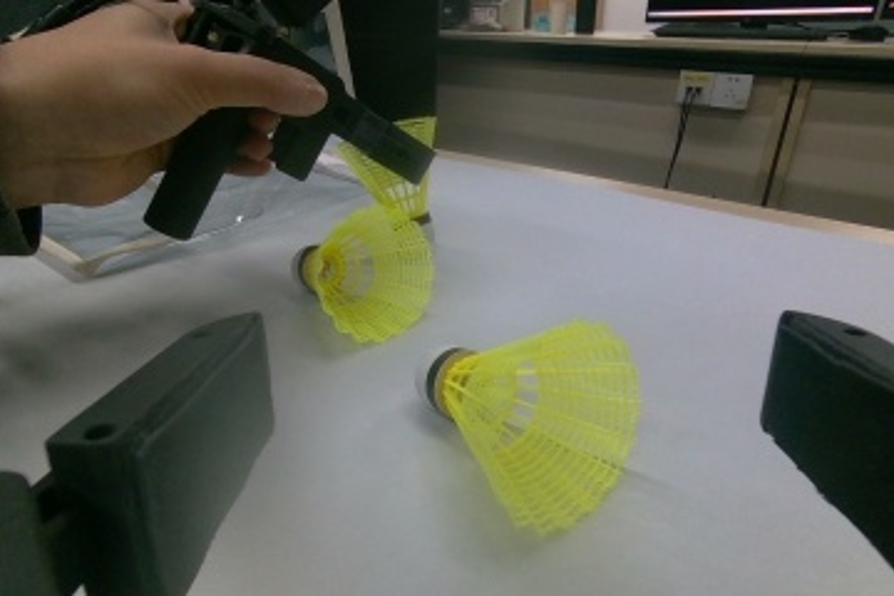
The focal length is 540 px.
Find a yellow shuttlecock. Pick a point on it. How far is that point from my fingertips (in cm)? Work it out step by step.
Where the fingertips would meet: at (511, 338), depth ≈ 11.2 cm
Yellow shuttlecock: at (537, 396), depth ≈ 20.3 cm
Forward = object depth - fingertip depth = 20.3 - 11.2 = 9.1 cm
Right of the fingertips ≈ 1.7 cm
Down from the fingertips ≈ 2.8 cm
Straight-line distance = √(forward² + right² + down²) = √(9.1² + 1.7² + 2.8²) = 9.7 cm
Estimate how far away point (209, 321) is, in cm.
27.6
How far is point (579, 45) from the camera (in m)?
1.545
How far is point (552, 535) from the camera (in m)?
0.165
